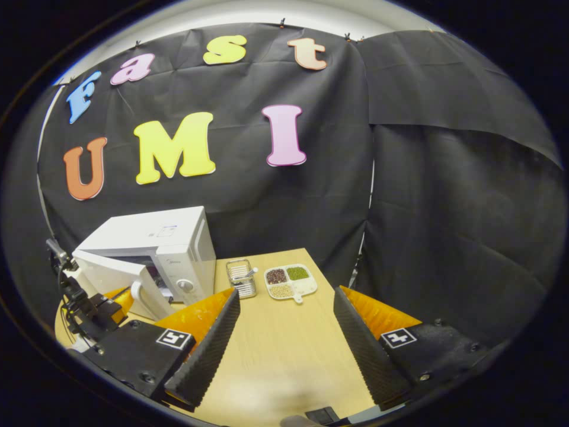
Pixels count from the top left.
- Tell me how far into the scene the microwave @ (159, 234) sits, measured from the camera.
Options: 423 mm | 1059 mm | 669 mm
- 423 mm
- Is it the spot at pixel (248, 77) or the spot at pixel (365, 145) that's farther from the camera?
Options: the spot at pixel (248, 77) | the spot at pixel (365, 145)
- the spot at pixel (365, 145)
- Depth estimate for the spot at pixel (203, 322), please.
Options: 85 mm | 44 mm
- 85 mm
- What's the camera's distance to the spot at pixel (175, 292)?
Options: 428 mm | 261 mm
- 428 mm
- Give me the direct distance from the microwave @ (159, 234) to the spot at pixel (364, 322).
Options: 126 mm | 254 mm | 511 mm
- 511 mm
- Is the camera closer to the spot at pixel (251, 289) than to the spot at pixel (140, 251)?
Options: No | Yes
- No
- Say the depth of the spot at pixel (364, 322).
Options: 152 mm | 85 mm | 273 mm
- 85 mm
- Distance, the spot at pixel (175, 292) to the spot at pixel (248, 77)?
Options: 960 mm | 673 mm
- 960 mm
